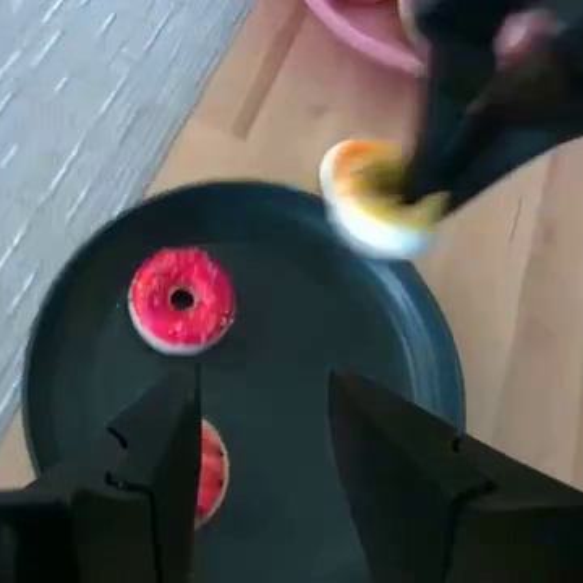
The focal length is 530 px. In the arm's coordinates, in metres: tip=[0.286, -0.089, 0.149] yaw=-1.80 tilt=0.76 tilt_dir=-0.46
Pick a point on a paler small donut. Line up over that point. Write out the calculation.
Paler small donut: pixel (214, 472)
Going straight down, the gripper lands at: (179, 457)
Gap right in the picture ≈ 0.013 m
Gap up in the picture ≈ -0.008 m
Picture right, in the arm's axes = (cos(yaw), sin(yaw)) = (cos(-1.80), sin(-1.80)) = (-0.227, -0.974)
Picture up, in the arm's axes = (-sin(yaw), cos(yaw)) = (0.974, -0.227)
Move = gap right × picture right + gap up × picture up = 0.013 × (-0.227, -0.974) + (-0.008) × (0.974, -0.227) = (-0.011, -0.011) m
New position = tip + move = (0.286, -0.089) + (-0.011, -0.011) = (0.275, -0.100) m
Length of the move = √((-0.011)² + (-0.011)²) = 0.016 m
Lined up to begin with (within 0.02 m)? 0.016 < 0.02, so yes
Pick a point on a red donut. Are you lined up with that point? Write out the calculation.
Red donut: pixel (182, 290)
Going straight down, the gripper lands at: (179, 457)
Gap right in the picture ≈ -0.003 m
Gap up in the picture ≈ 0.080 m
Picture right, in the arm's axes = (cos(yaw), sin(yaw)) = (cos(-1.80), sin(-1.80)) = (-0.227, -0.974)
Picture up, in the arm's axes = (-sin(yaw), cos(yaw)) = (0.974, -0.227)
Move = gap right × picture right + gap up × picture up = -0.003 × (-0.227, -0.974) + 0.080 × (0.974, -0.227) = (0.079, -0.015) m
New position = tip + move = (0.286, -0.089) + (0.079, -0.015) = (0.365, -0.104) m
Length of the move = √(0.079² + (-0.015)²) = 0.080 m
Lined up (within 0.02 m)? 0.080 ≥ 0.02, so no
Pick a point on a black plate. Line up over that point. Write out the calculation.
Black plate: pixel (337, 310)
Going straight down, the gripper lands at: (179, 457)
Gap right in the picture ≈ 0.082 m
Gap up in the picture ≈ 0.078 m
Picture right, in the arm's axes = (cos(yaw), sin(yaw)) = (cos(-1.80), sin(-1.80)) = (-0.227, -0.974)
Picture up, in the arm's axes = (-sin(yaw), cos(yaw)) = (0.974, -0.227)
Move = gap right × picture right + gap up × picture up = 0.082 × (-0.227, -0.974) + 0.078 × (0.974, -0.227) = (0.057, -0.098) m
New position = tip + move = (0.286, -0.089) + (0.057, -0.098) = (0.343, -0.187) m
Length of the move = √(0.057² + (-0.098)²) = 0.113 m
Lined up to begin with (within 0.02 m)? 0.113 ≥ 0.02, so no
